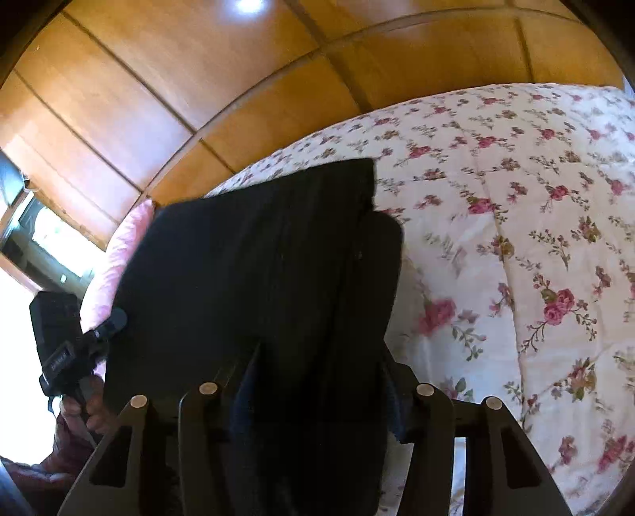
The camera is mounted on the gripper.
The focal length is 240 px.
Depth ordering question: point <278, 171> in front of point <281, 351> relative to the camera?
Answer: Nope.
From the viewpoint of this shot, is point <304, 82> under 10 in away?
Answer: Nope.
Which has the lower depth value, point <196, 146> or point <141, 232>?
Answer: Point <196, 146>.
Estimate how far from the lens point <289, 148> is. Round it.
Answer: 18 in.
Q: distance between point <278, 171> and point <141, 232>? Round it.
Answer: 23 in.
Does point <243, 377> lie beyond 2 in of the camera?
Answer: Yep.
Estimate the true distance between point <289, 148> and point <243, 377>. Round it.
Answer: 19 in.
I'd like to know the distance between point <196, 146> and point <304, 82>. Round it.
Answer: 13 in.
